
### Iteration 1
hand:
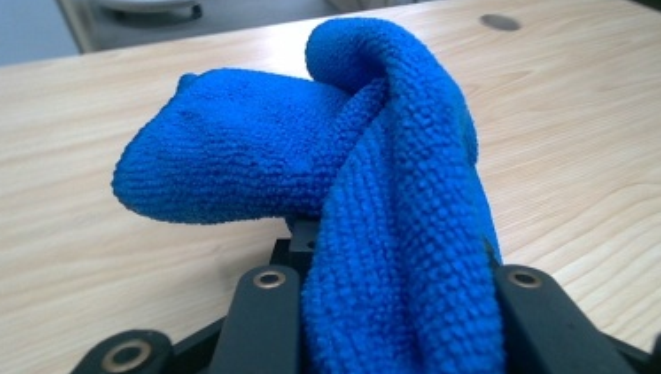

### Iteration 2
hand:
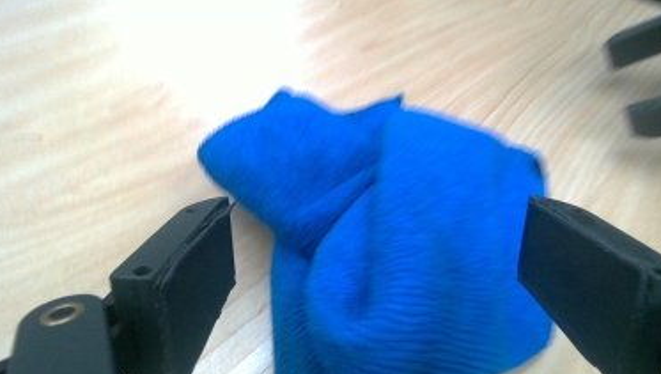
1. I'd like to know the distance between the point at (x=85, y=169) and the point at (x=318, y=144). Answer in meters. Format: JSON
{"answer_m": 0.130}
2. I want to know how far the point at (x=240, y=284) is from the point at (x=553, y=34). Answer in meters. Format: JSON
{"answer_m": 0.322}
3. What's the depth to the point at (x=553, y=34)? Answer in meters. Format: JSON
{"answer_m": 0.320}
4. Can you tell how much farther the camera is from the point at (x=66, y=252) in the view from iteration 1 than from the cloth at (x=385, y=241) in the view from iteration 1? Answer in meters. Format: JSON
{"answer_m": 0.126}
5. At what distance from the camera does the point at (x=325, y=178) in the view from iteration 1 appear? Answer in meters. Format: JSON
{"answer_m": 0.109}
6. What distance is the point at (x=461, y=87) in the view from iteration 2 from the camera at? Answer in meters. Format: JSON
{"answer_m": 0.266}
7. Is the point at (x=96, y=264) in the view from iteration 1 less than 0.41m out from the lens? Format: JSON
{"answer": true}
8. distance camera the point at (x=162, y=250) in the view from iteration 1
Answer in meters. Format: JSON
{"answer_m": 0.211}
